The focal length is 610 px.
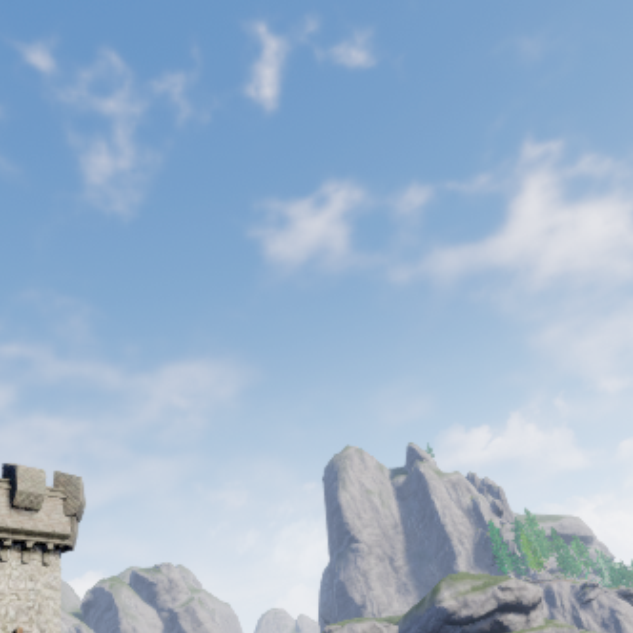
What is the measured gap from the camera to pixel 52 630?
81.1ft

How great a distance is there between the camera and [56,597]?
25.6 meters

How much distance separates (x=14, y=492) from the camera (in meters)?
25.6

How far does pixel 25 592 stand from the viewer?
2463 cm

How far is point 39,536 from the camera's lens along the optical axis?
1022 inches

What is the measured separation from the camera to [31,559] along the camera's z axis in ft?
83.8
